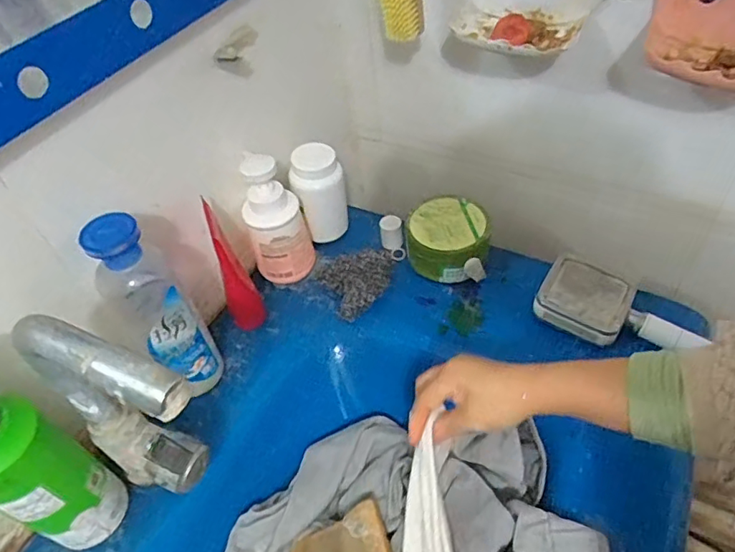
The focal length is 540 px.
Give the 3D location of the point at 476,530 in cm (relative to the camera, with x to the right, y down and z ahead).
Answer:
(9.7, 22.7, 47.7)

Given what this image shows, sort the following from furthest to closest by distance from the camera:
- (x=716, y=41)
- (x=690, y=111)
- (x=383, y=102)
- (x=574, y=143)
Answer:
(x=383, y=102), (x=574, y=143), (x=690, y=111), (x=716, y=41)

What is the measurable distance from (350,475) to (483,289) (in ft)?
0.828

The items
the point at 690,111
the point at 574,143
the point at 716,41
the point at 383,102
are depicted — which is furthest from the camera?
the point at 383,102

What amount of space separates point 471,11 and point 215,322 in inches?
17.48

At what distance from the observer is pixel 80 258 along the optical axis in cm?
44.5

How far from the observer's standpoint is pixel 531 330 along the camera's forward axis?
0.596 meters

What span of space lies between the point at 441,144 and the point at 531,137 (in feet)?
0.437

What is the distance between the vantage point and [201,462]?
0.475 m

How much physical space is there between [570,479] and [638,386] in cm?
16.3

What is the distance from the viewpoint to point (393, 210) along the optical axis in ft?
2.779

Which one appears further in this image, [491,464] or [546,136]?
[546,136]

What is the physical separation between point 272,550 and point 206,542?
6.3 cm

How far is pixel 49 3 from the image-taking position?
870 millimetres

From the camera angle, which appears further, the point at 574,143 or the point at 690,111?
the point at 574,143

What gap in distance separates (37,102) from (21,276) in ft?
0.445

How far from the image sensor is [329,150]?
630mm

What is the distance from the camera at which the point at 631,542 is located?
0.485 meters

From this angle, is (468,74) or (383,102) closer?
(468,74)

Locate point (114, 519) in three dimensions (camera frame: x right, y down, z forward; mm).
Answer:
(-220, 213, 488)

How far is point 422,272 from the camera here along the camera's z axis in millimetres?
641

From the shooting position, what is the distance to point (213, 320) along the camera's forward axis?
0.630 metres

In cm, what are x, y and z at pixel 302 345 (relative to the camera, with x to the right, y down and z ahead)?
(-7.2, 7.8, 61.5)
